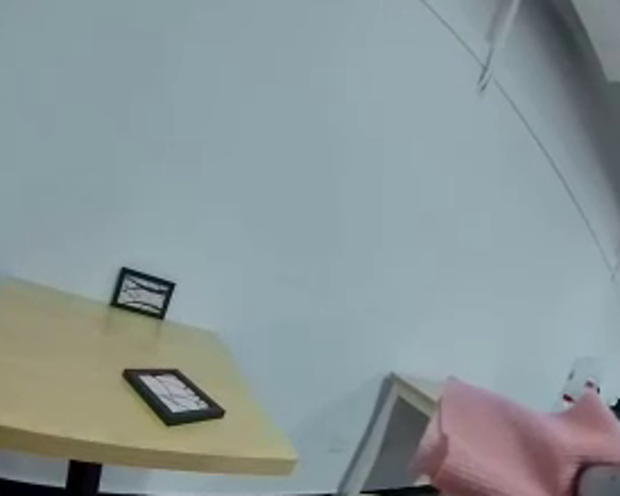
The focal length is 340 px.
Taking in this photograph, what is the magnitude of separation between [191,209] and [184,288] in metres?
0.219

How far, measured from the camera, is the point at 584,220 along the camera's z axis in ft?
6.525

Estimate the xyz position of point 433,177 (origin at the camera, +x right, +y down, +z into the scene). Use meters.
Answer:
(0.470, -0.281, 1.296)

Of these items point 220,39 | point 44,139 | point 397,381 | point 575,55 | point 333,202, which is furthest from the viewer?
point 575,55

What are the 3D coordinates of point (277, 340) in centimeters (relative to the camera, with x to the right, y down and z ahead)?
(-10.7, 29.7, 106.9)

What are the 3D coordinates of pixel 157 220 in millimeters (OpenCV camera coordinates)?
(-401, -81, 874)

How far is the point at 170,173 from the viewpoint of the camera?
880 mm

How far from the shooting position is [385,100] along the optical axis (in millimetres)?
1163

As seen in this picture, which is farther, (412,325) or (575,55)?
(575,55)

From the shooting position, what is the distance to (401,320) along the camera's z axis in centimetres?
130.1

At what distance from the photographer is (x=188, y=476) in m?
0.962

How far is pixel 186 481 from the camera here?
3.141ft

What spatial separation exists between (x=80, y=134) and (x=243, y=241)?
0.514 metres

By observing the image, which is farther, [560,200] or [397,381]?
[560,200]

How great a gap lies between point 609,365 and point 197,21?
4.434 meters

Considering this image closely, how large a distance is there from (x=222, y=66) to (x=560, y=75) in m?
1.910

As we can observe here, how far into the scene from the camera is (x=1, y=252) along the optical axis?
0.691 metres

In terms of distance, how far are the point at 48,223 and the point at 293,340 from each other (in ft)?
2.591

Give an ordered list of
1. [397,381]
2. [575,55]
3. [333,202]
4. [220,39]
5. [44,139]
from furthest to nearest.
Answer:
1. [575,55]
2. [397,381]
3. [333,202]
4. [220,39]
5. [44,139]

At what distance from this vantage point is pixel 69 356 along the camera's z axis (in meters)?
0.478

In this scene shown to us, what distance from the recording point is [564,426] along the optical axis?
12.8 cm

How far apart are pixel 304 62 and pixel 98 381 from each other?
1.000 meters

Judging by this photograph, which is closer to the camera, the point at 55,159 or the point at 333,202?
the point at 55,159
